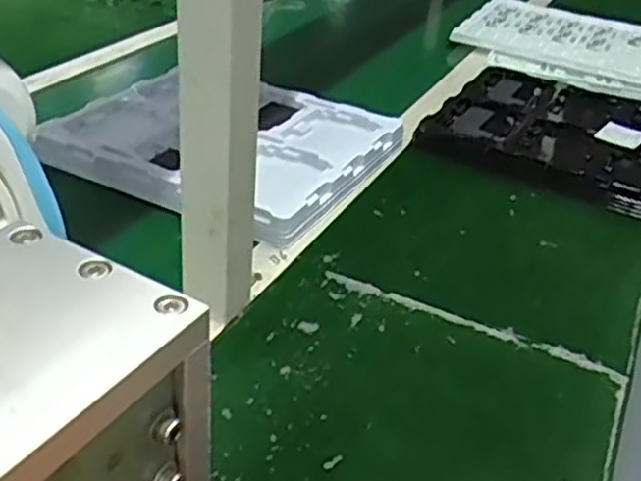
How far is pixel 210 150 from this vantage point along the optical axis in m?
0.507

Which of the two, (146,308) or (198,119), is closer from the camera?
(146,308)

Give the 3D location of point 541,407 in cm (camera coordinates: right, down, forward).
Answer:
(16.0, 12.1, 53.6)

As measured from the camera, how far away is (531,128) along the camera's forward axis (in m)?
0.902

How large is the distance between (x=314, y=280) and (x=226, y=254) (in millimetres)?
120

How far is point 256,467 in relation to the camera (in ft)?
1.561

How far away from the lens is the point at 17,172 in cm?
43.1

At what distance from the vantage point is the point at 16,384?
0.190 m

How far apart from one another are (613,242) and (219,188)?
0.462 m

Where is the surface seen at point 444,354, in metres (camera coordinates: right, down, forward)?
(0.095, 0.088, 0.570)

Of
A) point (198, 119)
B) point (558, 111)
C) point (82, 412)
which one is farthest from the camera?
point (558, 111)

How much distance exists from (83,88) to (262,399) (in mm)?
552

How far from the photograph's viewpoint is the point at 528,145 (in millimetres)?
873

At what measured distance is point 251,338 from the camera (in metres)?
0.575

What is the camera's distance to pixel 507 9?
1279 mm

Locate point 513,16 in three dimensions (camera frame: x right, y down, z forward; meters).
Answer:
(0.331, -0.384, 1.273)

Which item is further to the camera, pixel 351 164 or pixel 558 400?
pixel 351 164

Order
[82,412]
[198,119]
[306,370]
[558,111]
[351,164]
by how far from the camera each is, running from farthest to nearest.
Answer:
[558,111] > [351,164] > [306,370] > [198,119] > [82,412]

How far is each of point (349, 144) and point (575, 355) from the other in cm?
34.3

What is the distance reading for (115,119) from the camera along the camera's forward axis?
0.814m

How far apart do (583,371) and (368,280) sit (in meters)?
0.193

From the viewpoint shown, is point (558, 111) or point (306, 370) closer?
point (306, 370)

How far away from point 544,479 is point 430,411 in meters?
0.087
